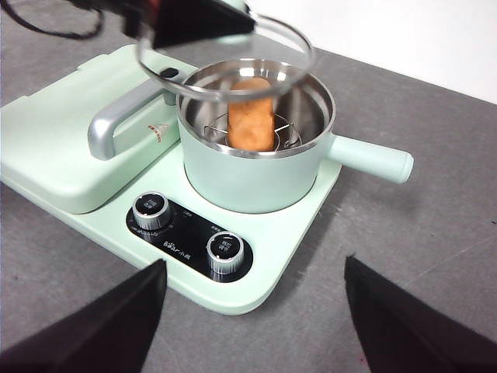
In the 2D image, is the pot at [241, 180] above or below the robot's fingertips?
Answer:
above
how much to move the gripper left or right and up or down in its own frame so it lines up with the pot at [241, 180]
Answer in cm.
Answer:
1.3 left, 4.0 down
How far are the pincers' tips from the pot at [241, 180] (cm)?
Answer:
20.0
